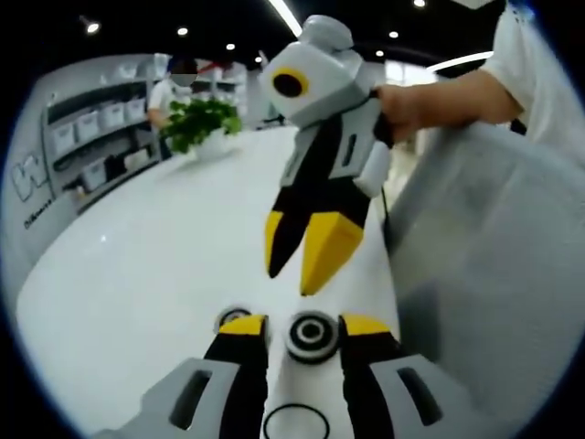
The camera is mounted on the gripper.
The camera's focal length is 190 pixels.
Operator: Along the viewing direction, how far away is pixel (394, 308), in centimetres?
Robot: 15.5 centimetres.
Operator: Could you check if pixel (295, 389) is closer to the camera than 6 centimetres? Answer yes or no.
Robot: No.
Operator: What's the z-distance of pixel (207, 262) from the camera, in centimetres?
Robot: 22.5 centimetres.
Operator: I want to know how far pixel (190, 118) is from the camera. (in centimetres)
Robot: 56.8 centimetres.
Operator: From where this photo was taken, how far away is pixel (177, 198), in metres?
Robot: 0.417 metres.
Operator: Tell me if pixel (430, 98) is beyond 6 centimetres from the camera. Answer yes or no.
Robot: Yes.
